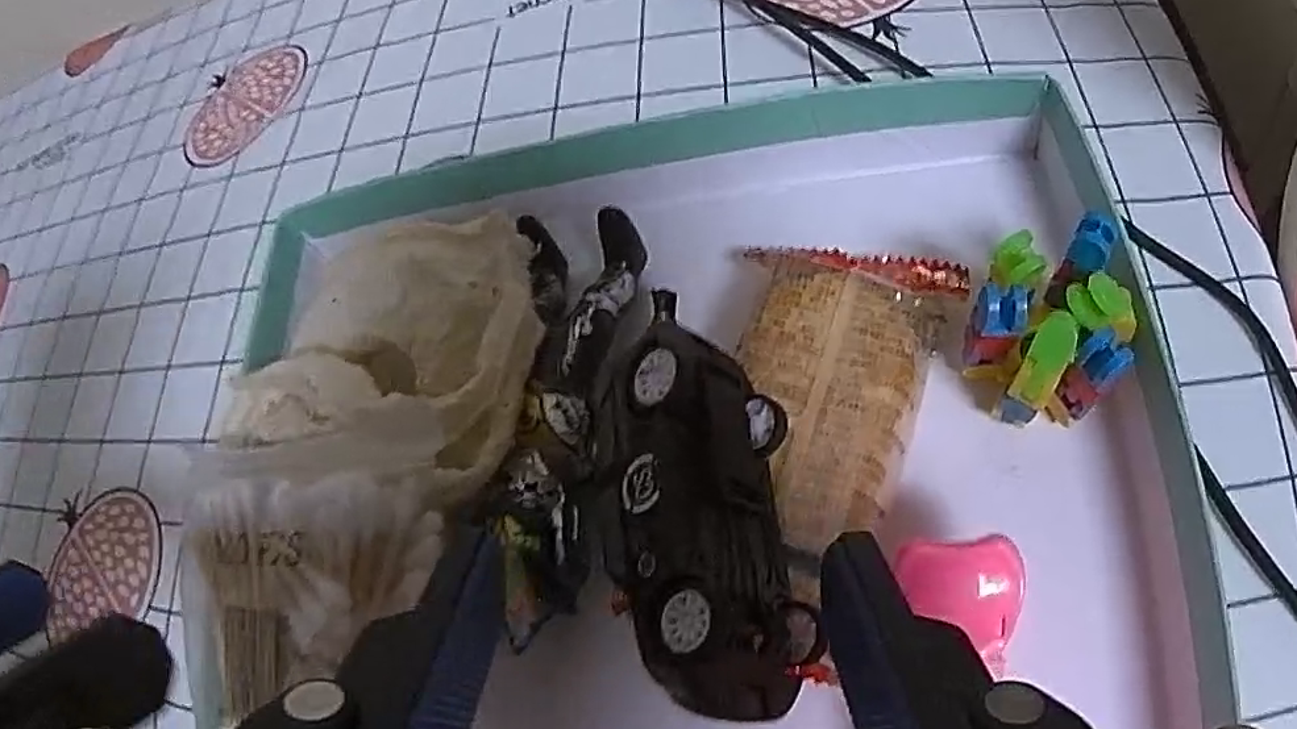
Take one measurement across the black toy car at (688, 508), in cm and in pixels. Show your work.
Actual size ≈ 3.3 cm
Edge pixels: (591, 525), (773, 494)
Size in pixels = √((773 - 591)² + (525 - 494)²) = 185 px
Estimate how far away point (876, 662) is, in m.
0.086
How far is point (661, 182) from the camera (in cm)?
22.3
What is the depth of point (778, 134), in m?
0.211
